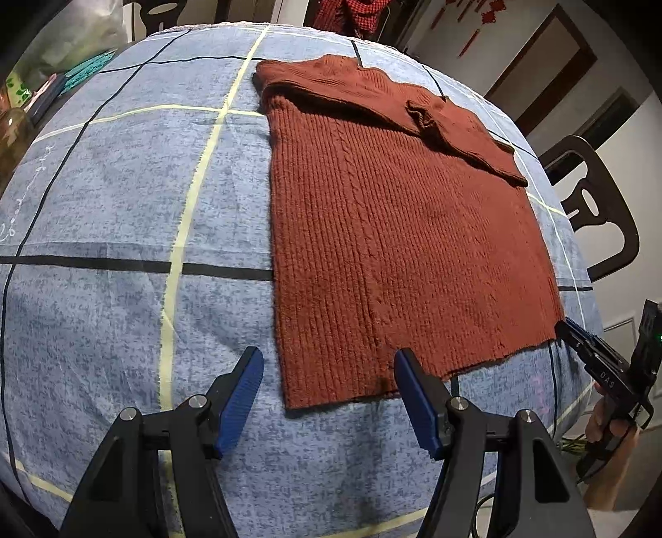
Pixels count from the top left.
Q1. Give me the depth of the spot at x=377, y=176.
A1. About 17.7 cm

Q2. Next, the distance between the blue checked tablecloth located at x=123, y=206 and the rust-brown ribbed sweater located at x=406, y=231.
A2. About 19.0 cm

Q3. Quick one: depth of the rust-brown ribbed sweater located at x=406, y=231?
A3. About 16.4 cm

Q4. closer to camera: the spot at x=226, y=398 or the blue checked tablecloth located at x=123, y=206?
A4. The spot at x=226, y=398

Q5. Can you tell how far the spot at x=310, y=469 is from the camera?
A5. About 10.2 cm

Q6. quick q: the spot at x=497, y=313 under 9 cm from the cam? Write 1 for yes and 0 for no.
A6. 0

